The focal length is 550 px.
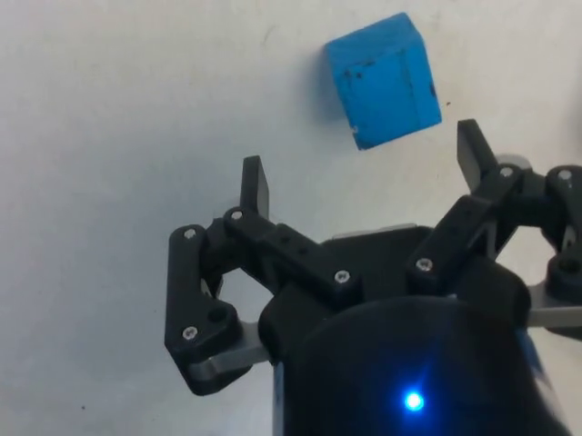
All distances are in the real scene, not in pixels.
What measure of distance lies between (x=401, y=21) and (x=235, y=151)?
5.18 inches

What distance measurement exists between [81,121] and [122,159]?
0.035 metres

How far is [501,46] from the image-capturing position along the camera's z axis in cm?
33.4

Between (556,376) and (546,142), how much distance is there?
10.06 inches

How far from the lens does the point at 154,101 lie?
1.140 ft

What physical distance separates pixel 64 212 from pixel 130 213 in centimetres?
4.6

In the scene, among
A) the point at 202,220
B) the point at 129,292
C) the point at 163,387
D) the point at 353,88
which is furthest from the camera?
the point at 163,387

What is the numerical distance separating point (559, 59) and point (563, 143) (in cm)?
6.0

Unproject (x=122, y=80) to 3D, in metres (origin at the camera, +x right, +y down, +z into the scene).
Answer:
(-0.104, -0.090, 0.339)

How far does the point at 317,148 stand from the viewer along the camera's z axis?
0.370 meters

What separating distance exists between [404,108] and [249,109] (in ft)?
0.338

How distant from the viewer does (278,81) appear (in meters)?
0.342

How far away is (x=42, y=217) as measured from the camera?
39.6cm

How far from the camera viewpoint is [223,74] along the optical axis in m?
0.338

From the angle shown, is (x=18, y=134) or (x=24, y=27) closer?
(x=24, y=27)

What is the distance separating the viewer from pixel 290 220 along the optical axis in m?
0.403

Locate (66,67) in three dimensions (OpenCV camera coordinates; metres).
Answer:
(-0.135, -0.096, 0.333)

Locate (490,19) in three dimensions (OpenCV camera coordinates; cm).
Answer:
(11.5, -12.1, 32.5)

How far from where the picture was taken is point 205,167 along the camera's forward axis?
1.233 feet

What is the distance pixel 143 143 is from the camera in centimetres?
36.4

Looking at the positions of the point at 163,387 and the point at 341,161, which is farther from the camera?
the point at 163,387

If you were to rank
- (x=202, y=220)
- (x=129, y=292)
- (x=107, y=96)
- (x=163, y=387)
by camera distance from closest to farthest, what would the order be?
(x=107, y=96) < (x=202, y=220) < (x=129, y=292) < (x=163, y=387)

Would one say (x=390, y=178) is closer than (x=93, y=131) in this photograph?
No
